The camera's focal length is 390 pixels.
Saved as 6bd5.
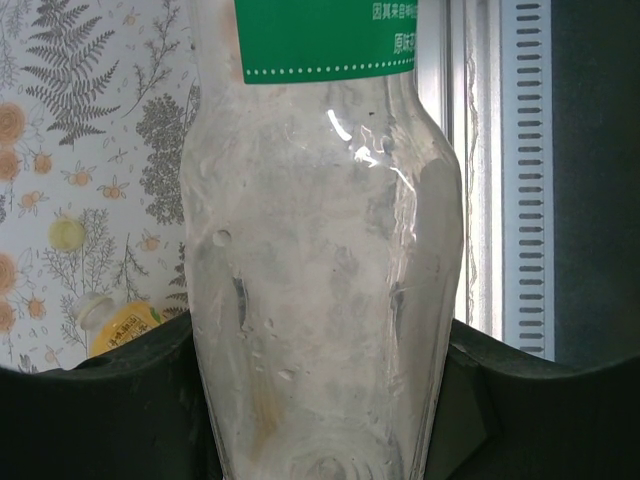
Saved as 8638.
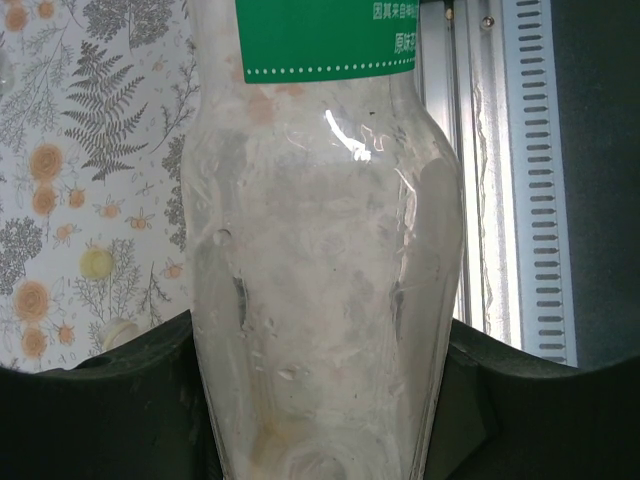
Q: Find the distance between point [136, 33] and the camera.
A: 41.0 cm
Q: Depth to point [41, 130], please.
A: 41.9 cm
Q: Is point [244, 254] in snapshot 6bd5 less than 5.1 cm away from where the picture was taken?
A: no
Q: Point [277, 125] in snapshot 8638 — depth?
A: 6.4 cm
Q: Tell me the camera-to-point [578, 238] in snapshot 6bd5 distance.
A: 32.0 cm
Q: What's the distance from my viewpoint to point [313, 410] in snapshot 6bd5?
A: 8.4 cm
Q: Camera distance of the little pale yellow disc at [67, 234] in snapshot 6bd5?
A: 37.1 cm
